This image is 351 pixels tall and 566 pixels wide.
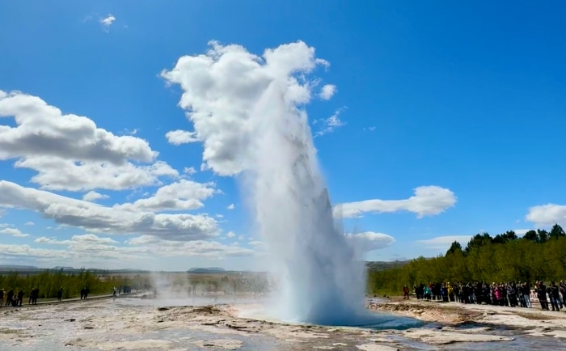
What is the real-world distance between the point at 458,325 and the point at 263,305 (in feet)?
60.2

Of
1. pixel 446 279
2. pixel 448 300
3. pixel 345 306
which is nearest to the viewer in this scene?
pixel 345 306

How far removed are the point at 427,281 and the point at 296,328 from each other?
152ft

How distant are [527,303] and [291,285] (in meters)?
17.4

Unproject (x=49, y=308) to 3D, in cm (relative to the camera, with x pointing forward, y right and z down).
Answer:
(3216, -1889, 1077)

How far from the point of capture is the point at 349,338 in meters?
15.6

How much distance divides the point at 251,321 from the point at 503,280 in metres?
38.3

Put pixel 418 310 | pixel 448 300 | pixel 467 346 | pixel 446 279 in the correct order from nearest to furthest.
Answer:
pixel 467 346 < pixel 418 310 < pixel 448 300 < pixel 446 279

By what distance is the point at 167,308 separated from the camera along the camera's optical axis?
30578 millimetres

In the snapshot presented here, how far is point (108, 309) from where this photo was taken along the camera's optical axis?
1257 inches

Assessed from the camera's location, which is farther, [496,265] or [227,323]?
[496,265]

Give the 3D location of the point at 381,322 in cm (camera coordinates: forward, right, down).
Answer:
(2159, 534, 798)

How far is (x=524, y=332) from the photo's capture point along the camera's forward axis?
16.1 meters

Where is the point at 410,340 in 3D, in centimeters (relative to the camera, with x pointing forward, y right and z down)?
(1511, 485, 626)

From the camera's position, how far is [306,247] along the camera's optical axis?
23.9 meters

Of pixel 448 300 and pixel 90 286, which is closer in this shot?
pixel 448 300

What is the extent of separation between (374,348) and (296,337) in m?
3.50

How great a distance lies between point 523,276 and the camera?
46281 millimetres

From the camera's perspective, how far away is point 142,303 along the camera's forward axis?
132 feet

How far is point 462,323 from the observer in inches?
788

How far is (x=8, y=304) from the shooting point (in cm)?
3481

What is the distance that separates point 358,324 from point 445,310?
8365 mm
